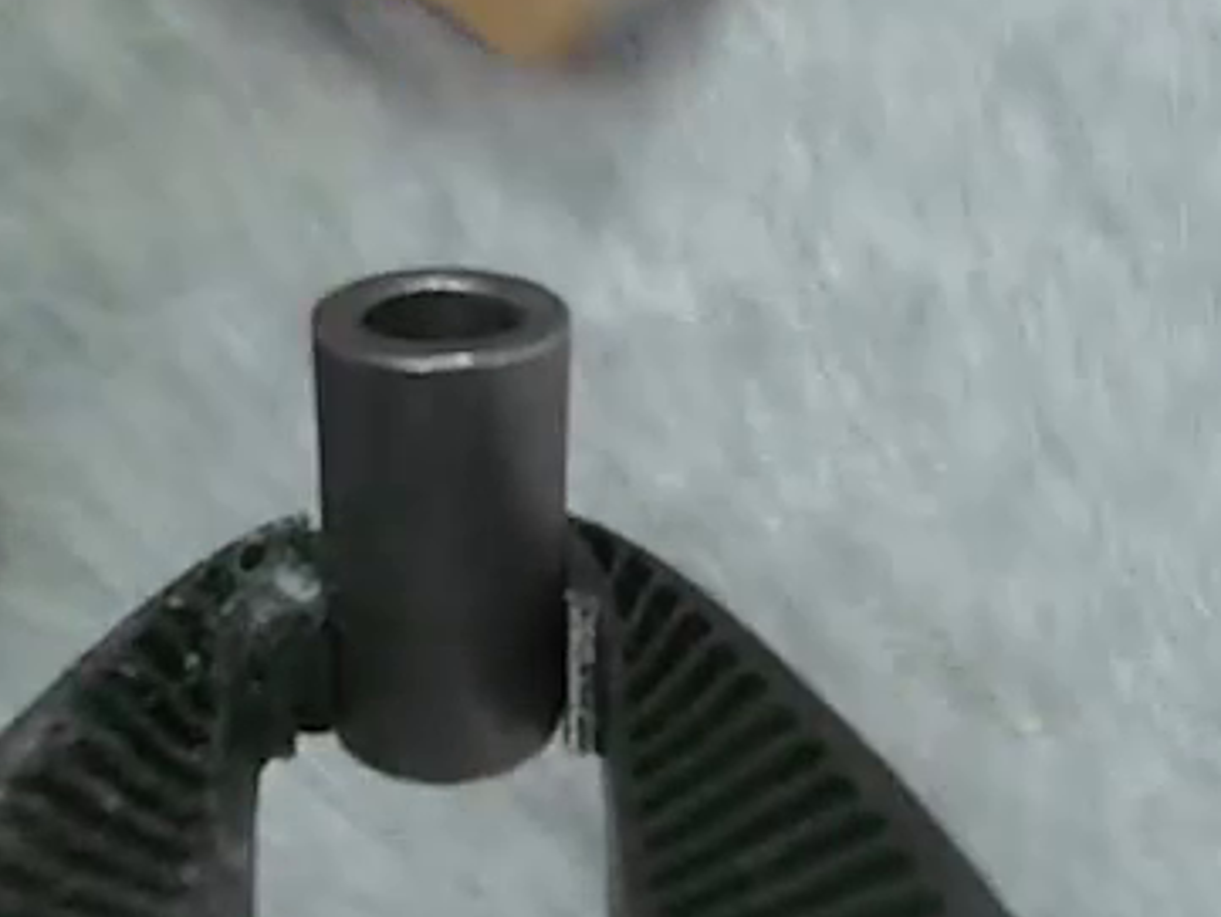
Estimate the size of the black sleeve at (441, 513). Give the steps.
Physical size ≈ 4.0 cm
Edge pixels: (441, 269), (441, 783)
Size in pixels = 783 - 269 = 514 px
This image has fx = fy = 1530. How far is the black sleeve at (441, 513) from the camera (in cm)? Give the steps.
Depth = focal length × physical size / size in pixels = 1530 × 4.0 / 514 = 11.9 cm
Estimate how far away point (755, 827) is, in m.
0.096
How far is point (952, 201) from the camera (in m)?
0.293
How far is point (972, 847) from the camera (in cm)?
25.6
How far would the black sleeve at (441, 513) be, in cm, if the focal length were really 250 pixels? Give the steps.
Depth = focal length × physical size / size in pixels = 250 × 4.0 / 514 = 1.9 cm
